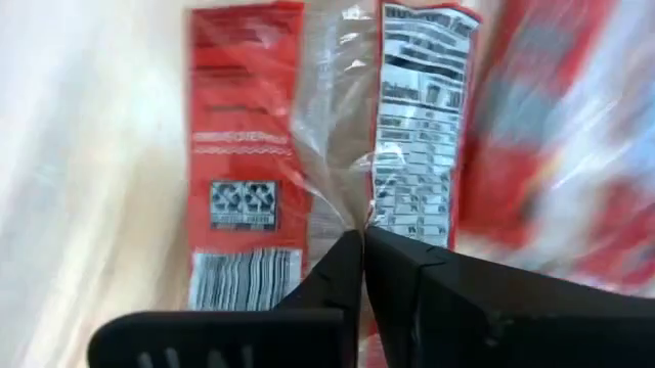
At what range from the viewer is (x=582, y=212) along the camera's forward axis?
0.469 ft

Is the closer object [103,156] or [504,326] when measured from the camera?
[504,326]

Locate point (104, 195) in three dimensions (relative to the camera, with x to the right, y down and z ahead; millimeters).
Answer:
(-84, 3, 122)

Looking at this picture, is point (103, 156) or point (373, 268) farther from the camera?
point (103, 156)

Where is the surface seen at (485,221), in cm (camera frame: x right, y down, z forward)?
(6.5, 1.4, 13.9)

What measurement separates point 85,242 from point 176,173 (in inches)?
1.60

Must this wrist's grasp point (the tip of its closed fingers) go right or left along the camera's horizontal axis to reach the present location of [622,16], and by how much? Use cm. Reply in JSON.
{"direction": "right", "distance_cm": 11.7}

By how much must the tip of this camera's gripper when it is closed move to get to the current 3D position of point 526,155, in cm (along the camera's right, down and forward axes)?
(7.3, -3.2, 3.0)

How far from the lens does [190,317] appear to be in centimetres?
3.6

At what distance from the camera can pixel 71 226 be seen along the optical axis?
119 mm

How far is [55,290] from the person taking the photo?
0.120 m

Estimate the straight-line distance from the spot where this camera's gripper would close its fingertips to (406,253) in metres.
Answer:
0.034

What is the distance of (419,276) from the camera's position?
68 millimetres

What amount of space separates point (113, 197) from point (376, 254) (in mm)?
102

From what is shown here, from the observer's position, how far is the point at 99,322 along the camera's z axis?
0.124 meters

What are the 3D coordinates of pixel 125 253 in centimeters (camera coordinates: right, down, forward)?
(-7.8, 2.5, 12.6)

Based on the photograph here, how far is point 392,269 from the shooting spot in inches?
2.82

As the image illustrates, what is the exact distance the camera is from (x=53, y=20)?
114 millimetres

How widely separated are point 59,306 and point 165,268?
37mm

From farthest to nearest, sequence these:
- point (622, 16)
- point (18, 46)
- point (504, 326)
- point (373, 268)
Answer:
1. point (622, 16)
2. point (18, 46)
3. point (373, 268)
4. point (504, 326)

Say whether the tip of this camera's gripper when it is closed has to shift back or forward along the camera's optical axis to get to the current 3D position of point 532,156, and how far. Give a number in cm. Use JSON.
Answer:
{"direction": "forward", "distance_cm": 3.0}

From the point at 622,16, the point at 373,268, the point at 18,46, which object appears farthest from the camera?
the point at 622,16

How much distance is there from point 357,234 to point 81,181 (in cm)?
10.2

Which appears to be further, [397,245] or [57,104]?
[57,104]

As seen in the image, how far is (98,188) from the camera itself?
0.397 ft

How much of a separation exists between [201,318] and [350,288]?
37 mm

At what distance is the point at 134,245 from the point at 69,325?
37 millimetres
